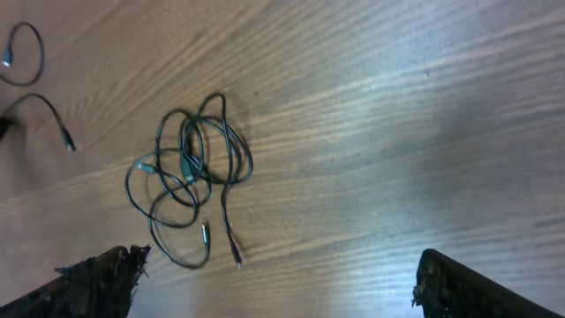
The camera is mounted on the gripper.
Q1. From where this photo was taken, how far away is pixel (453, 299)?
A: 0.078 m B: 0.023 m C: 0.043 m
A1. A

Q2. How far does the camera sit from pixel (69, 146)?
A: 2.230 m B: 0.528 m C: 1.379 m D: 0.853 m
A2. B

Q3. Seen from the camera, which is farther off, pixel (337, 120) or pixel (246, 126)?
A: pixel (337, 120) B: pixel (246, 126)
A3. B

